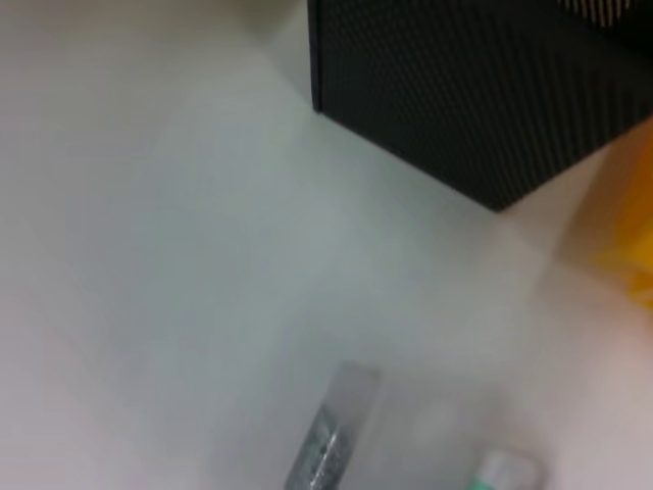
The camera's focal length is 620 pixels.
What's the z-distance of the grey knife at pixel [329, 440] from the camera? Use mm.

That's 186 millimetres.

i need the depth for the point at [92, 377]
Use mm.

191 millimetres, roughly.

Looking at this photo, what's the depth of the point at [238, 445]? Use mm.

Maybe 189 millimetres.

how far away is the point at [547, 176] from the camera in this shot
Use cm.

15.3 centimetres or so.

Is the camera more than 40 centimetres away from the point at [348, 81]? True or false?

false

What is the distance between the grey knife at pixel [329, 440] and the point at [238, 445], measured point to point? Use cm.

The distance is about 2.8 centimetres.

